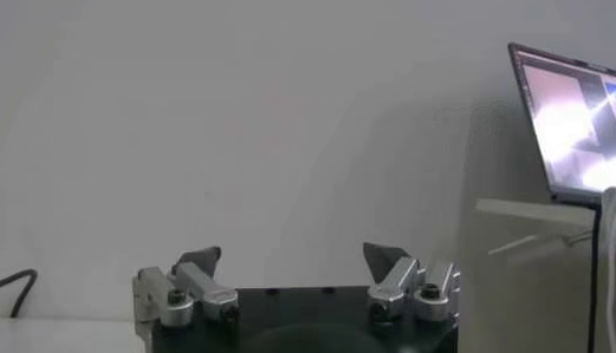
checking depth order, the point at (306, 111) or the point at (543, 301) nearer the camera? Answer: Looking at the point at (306, 111) and the point at (543, 301), what sits nearer the lens is the point at (306, 111).
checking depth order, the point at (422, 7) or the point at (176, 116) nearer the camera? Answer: Looking at the point at (422, 7) and the point at (176, 116), what sits nearer the lens is the point at (176, 116).
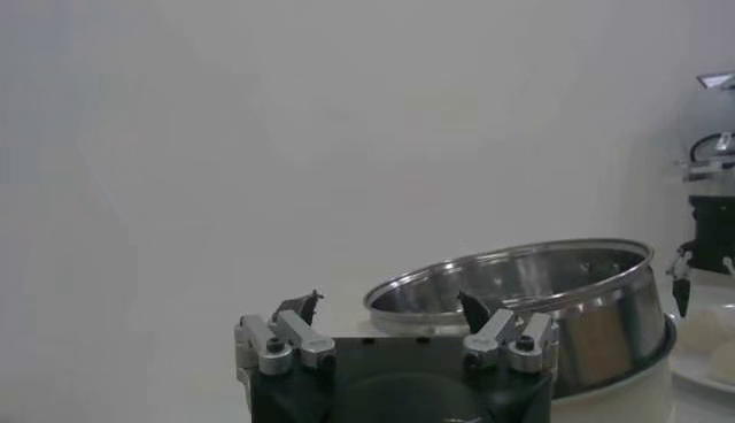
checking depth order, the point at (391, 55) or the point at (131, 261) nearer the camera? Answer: Looking at the point at (391, 55) and the point at (131, 261), what sits nearer the lens is the point at (131, 261).
